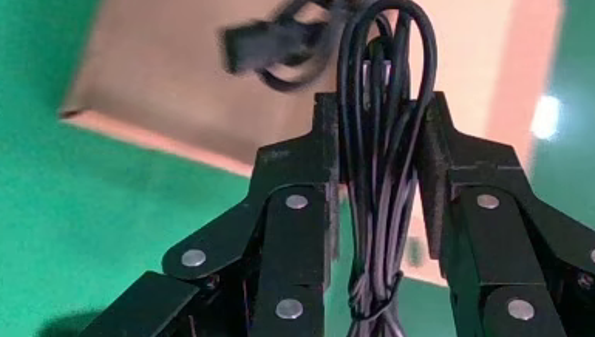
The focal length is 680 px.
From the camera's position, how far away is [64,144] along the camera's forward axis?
0.408 meters

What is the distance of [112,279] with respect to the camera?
0.428 meters

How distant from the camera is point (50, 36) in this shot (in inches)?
15.78

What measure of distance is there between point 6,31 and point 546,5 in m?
0.454

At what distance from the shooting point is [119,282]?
43.0cm

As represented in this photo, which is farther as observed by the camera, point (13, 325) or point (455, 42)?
point (455, 42)

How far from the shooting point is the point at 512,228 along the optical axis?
4.12 inches

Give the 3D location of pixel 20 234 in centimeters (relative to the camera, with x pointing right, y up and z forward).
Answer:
(-15.8, -3.7, 40.1)

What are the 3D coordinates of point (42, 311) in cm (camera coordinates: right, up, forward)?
(-14.7, -8.2, 41.0)

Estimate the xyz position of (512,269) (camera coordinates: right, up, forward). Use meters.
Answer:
(0.031, -0.014, 0.096)

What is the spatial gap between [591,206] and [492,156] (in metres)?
0.590

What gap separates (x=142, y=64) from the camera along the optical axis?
42.6 cm

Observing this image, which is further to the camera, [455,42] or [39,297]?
[455,42]

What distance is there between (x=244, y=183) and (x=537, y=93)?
29.2 cm

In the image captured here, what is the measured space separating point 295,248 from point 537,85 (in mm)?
542

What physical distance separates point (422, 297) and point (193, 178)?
0.220 meters

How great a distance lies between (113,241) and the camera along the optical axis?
42.6 centimetres

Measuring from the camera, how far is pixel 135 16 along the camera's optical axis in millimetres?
422

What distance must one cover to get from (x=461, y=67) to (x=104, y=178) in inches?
11.46

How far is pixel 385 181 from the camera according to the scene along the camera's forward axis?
0.475 ft
